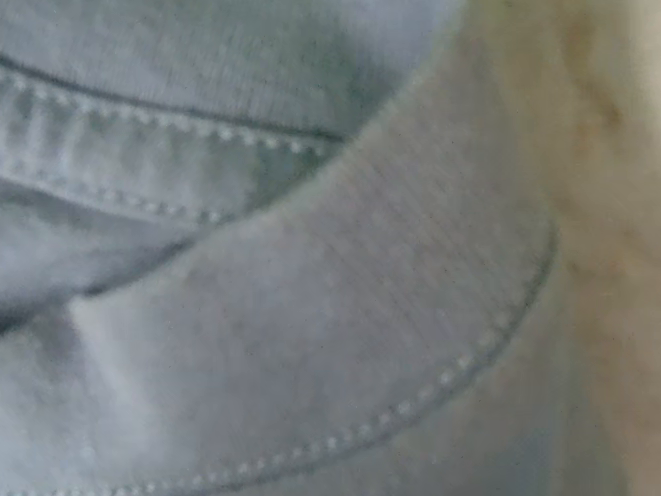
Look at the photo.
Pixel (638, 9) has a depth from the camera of 8 centimetres.
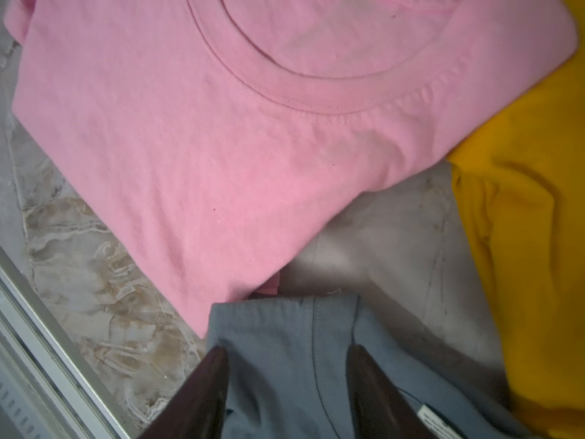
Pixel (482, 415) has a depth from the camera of 14 centimetres.
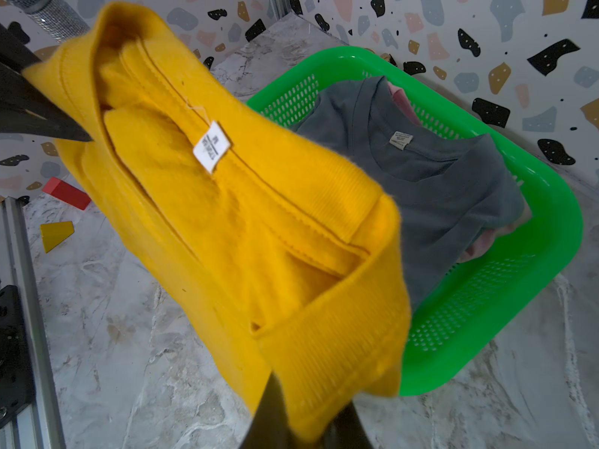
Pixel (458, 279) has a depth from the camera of 30 centimetres.
